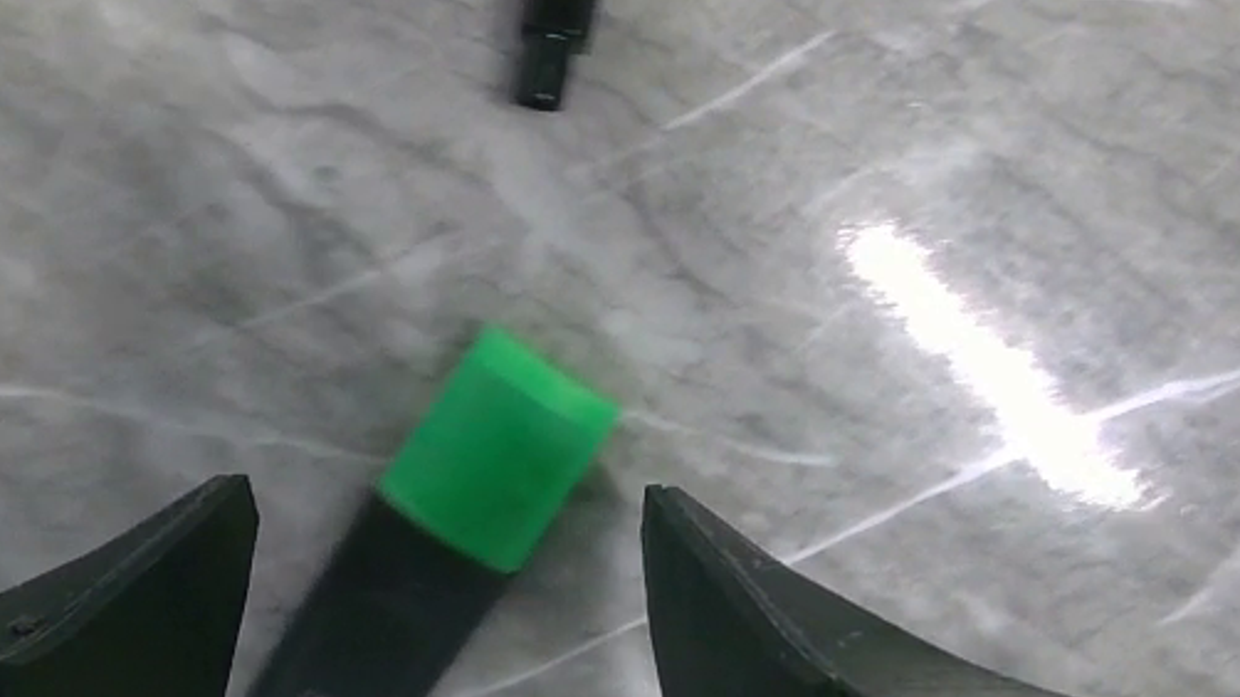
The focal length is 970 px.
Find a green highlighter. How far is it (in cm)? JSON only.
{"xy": [480, 480], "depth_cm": 15.2}
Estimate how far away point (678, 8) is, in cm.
15.9
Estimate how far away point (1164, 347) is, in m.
0.16
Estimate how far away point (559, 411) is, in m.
0.15
